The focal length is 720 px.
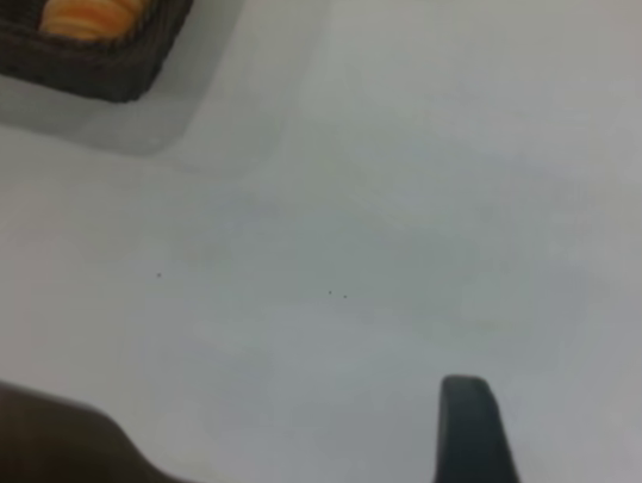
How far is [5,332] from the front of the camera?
435 millimetres

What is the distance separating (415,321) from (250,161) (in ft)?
0.510

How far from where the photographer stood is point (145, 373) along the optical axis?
0.427 m

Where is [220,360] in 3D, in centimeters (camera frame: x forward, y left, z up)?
(43.2, 5.9, -7.1)

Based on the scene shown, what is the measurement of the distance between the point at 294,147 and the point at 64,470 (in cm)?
24.7

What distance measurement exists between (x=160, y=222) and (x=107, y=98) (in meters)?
0.098

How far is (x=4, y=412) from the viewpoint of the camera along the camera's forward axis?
415 mm

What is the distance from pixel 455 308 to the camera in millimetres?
452

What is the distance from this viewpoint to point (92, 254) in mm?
459

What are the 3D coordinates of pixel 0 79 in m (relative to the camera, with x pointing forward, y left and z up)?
(0.515, 0.224, 0.113)

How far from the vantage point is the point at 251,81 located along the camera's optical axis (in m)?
0.523

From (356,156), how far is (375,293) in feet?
0.335

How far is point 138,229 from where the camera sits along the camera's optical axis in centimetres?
46.7

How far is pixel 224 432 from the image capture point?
414mm

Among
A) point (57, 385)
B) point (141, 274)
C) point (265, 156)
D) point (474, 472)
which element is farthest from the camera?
point (265, 156)

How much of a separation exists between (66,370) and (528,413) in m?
0.271

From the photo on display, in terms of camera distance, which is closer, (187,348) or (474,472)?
(474,472)

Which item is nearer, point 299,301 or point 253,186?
point 299,301

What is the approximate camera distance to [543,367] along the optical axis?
438 millimetres

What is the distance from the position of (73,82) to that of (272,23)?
0.513 feet

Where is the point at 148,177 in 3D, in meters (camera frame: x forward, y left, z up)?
(0.485, 0.115, 0.043)

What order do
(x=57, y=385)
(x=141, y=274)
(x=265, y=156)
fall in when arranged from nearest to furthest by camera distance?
(x=57, y=385) → (x=141, y=274) → (x=265, y=156)
